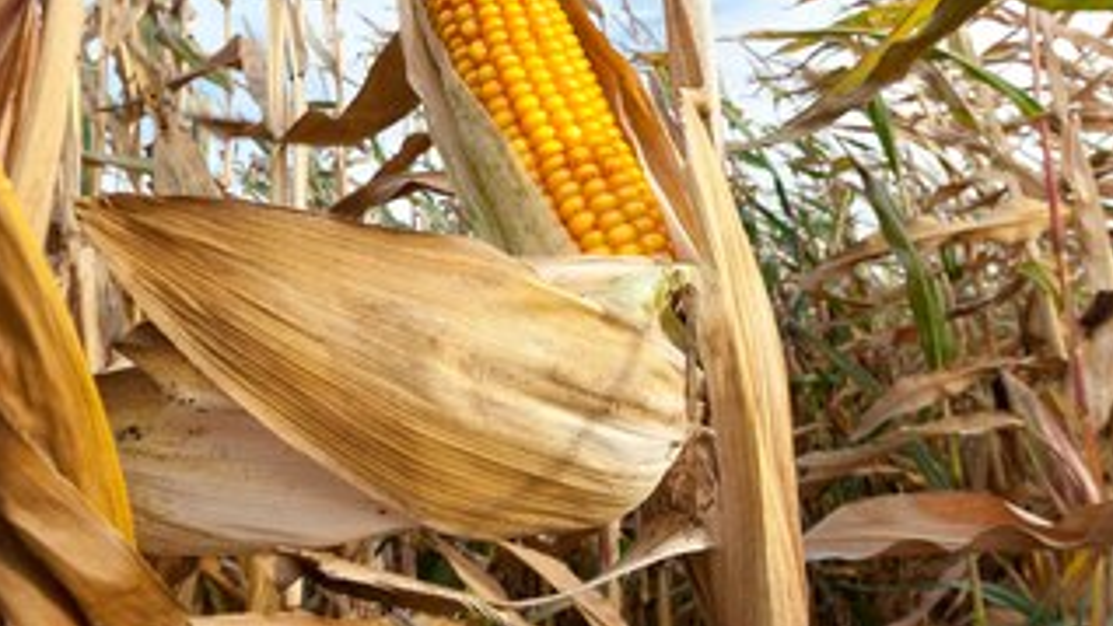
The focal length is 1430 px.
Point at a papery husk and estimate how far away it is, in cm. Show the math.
Pixel: (411, 361)
Edge pixels: (89, 229), (670, 459)
Span in pixels = √((670 - 89)² + (459 - 229)²) = 625 px
Actual span ≈ 20.0 cm
Distance from the camera = focal length · actual span / span in pixels = 1430 · 20.0 / 625 = 45.8 cm
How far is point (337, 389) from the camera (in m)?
0.452
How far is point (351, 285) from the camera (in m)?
0.454
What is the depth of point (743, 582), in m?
0.473
